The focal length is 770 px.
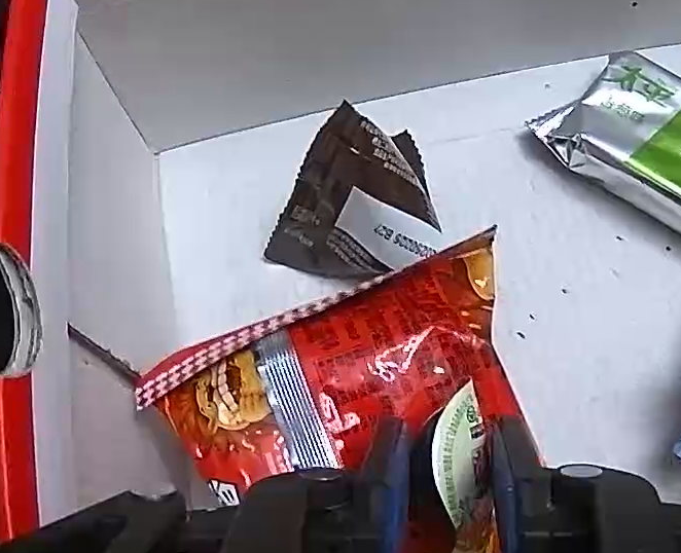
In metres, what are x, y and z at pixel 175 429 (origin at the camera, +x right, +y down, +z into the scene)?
(-0.041, 0.038, 0.186)

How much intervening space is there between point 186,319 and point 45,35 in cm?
10.5

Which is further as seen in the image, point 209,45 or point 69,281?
point 209,45

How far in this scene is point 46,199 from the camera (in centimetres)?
16.5

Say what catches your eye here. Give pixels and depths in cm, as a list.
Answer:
- red snack bag [334,371]: 18.2 cm
- small green-and-white cup snack [453,464]: 13.5 cm
- dark brown packet [355,196]: 21.9 cm

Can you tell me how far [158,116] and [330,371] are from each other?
125 mm

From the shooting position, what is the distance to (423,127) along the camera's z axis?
0.265 m

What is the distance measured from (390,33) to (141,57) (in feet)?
0.265

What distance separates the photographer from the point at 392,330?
0.185 meters

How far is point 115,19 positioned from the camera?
215 mm

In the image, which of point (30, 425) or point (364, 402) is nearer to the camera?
point (30, 425)

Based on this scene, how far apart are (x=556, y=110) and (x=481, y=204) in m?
0.042

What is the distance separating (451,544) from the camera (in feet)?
0.541

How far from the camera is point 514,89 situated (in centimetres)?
26.5

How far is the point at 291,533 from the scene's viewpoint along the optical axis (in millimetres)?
86

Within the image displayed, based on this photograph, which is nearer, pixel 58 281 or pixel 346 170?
pixel 58 281

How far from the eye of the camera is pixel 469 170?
10.09 inches

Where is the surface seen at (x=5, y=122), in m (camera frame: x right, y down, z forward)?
(-0.075, -0.033, 0.159)
